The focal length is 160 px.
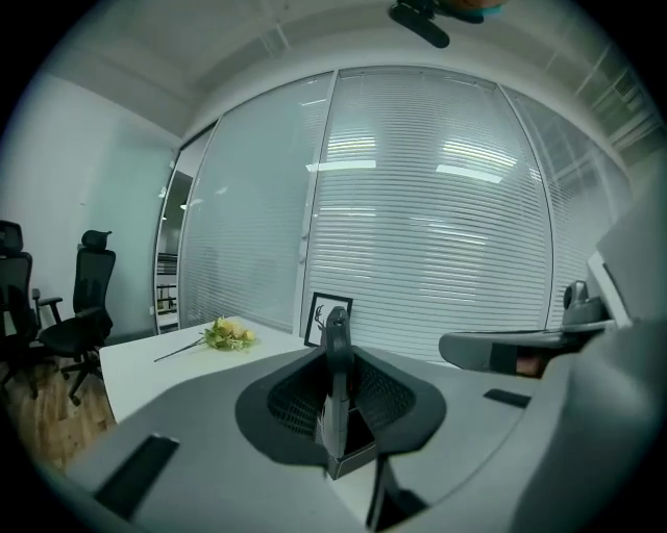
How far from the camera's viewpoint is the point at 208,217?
2.863 feet

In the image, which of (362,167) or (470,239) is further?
(362,167)

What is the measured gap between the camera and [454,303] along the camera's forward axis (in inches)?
20.33

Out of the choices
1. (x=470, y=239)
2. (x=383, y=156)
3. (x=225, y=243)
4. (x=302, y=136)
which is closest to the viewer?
(x=470, y=239)

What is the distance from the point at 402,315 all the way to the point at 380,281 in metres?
0.160

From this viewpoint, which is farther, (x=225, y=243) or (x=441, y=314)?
(x=225, y=243)

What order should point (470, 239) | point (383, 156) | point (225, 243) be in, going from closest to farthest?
point (470, 239) → point (383, 156) → point (225, 243)

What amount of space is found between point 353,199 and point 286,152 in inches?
19.02

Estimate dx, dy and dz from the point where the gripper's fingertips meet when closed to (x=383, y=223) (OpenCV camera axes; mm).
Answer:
(179, -226, 481)

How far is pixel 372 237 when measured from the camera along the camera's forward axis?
602 mm

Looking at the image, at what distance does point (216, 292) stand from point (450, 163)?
140.5 centimetres

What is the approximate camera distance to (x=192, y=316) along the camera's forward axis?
933 mm

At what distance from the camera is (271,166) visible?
0.734 metres

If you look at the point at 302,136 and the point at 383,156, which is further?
the point at 302,136

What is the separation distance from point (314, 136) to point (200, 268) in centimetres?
108.1

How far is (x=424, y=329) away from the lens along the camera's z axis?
54.5 centimetres

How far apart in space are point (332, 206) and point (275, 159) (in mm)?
461

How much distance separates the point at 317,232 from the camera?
0.660m

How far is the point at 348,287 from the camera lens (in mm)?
626

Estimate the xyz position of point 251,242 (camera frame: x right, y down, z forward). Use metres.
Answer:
(-0.431, -0.130, 0.752)

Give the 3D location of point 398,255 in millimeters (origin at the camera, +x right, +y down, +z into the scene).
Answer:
(242, -45, 576)

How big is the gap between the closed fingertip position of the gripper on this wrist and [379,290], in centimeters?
51.3

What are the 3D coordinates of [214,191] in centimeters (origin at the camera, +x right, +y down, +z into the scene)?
(-83.9, -53.0, 87.0)

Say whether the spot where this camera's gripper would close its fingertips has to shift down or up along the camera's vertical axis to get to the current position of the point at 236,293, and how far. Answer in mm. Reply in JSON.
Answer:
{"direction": "down", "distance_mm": 90}

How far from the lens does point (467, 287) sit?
0.504 metres

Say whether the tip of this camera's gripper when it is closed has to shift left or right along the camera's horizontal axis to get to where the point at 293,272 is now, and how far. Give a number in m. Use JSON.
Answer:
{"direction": "left", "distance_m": 0.193}

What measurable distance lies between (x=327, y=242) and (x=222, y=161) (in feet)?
3.429
